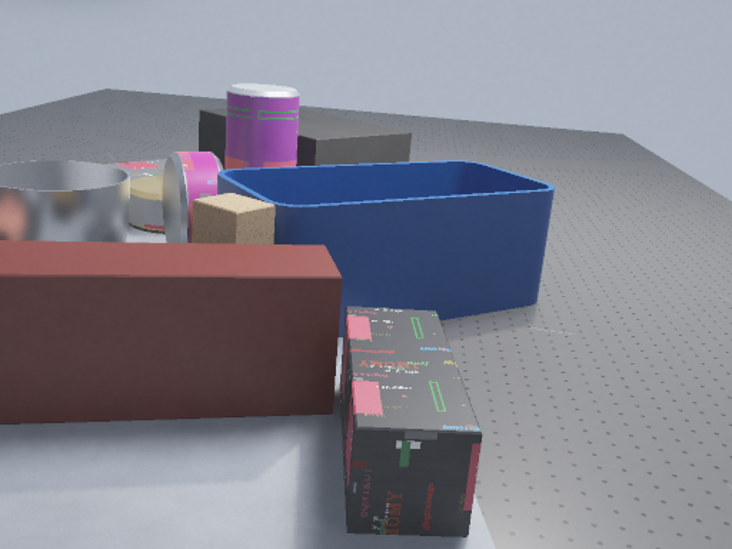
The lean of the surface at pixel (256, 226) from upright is 0°.
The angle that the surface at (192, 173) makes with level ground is 40°.
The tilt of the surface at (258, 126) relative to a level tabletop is 90°.
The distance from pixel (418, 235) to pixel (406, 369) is 0.17 m.
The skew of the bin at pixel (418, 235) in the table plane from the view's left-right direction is 32°.
